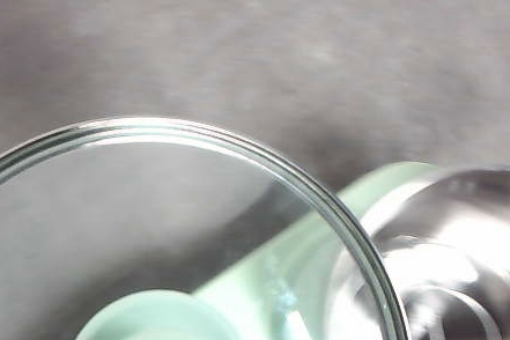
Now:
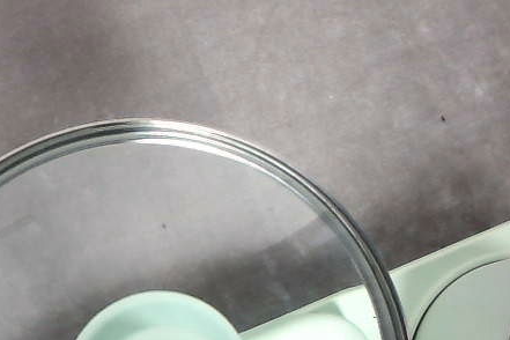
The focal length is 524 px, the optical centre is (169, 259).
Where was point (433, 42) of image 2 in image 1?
[269, 16]
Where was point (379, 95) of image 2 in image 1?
[224, 81]
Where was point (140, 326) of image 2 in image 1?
moved
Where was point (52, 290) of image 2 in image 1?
out of view
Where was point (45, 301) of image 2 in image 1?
out of view
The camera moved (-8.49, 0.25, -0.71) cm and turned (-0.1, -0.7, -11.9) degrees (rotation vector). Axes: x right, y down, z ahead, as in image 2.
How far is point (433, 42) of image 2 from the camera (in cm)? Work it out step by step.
In image 1: (269, 16)
Lens distortion: small
Without the rotation = (269, 16) rotated by (0.1, 0.7, 11.9) degrees = (324, 41)
Shift in x = 324 - 433 = -109 px
Pixels from centre = 324 - 169 = 155 px
Depth = (focal length * move right - pixels from centre * move ahead) / shift = (524 * (-8.49) - 155 * (-0.71)) / (-109) = (-4448.76 - (-110.05)) / (-109) = -4338.71 / (-109) = 39.8 cm
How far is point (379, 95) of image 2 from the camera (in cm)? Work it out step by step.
In image 1: (224, 81)
Lens distortion: small
Without the rotation = (224, 81) rotated by (0.1, 0.7, 11.9) degrees = (266, 96)
Shift in x = 266 - 379 = -113 px
Pixels from centre = 266 - 169 = 97 px
Depth = (focal length * move right - pixels from centre * move ahead) / shift = (524 * (-8.49) - 97 * (-0.71)) / (-113) = (-4448.76 - (-68.87)) / (-113) = -4379.89 / (-113) = 38.8 cm
